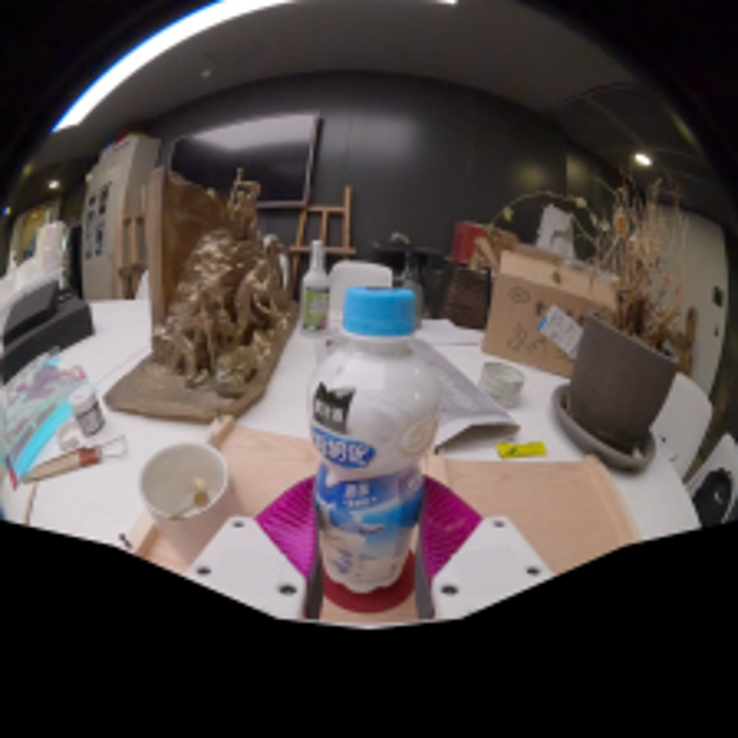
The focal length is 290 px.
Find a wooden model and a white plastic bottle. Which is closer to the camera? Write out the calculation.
Wooden model: pixel (225, 314), depth ≈ 40.2 cm
White plastic bottle: pixel (373, 446), depth ≈ 9.6 cm
Compare the depths: 9.6 < 40.2
Closer: white plastic bottle
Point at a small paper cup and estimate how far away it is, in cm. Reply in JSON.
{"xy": [182, 489], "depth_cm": 21.7}
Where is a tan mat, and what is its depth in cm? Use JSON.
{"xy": [561, 502], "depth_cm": 27.2}
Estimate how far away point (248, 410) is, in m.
0.40
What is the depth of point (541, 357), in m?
0.64
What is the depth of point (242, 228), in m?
0.53
